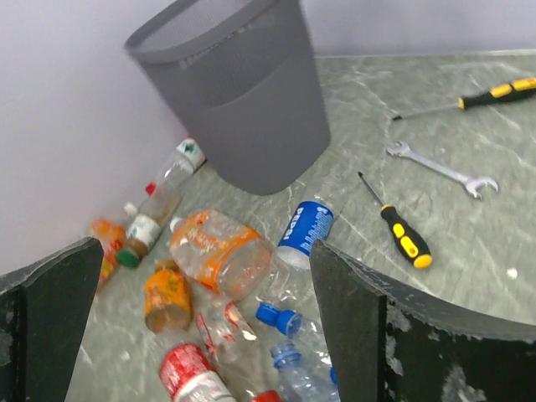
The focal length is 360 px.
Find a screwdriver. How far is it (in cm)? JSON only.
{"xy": [517, 90], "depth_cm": 52.1}
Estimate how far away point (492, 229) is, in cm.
42.6
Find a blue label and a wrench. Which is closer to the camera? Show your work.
Blue label: at (312, 218), depth: about 48.5 cm
Wrench: at (401, 151), depth: about 56.6 cm
Compare the depths: 48.5 < 56.6
Closer: blue label
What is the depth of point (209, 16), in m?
0.653
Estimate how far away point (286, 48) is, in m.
0.501
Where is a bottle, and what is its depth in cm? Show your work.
Pixel: (167, 289)
Endpoints: (145, 296), (190, 295)
Size in the image = sqrt((190 - 145)^2 + (296 - 295)^2) = 45 px
True size: about 6.4 cm
Depth = focal length * true size / size in the image = 360 * 6.4 / 45 = 51.2 cm
